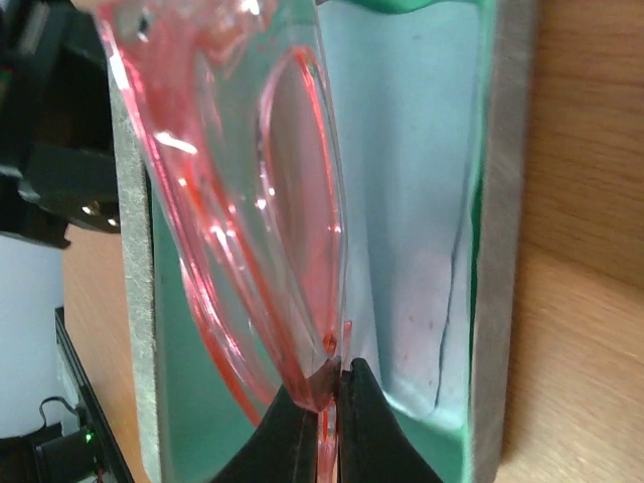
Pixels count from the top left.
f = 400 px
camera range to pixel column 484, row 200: 4 inches
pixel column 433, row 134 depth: 5 inches
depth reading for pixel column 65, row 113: 6 inches
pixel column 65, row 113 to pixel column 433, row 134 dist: 6 inches
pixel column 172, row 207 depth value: 4 inches
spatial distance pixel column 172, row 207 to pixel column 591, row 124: 4 inches
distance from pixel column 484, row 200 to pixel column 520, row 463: 3 inches
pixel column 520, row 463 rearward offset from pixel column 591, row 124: 1 inch
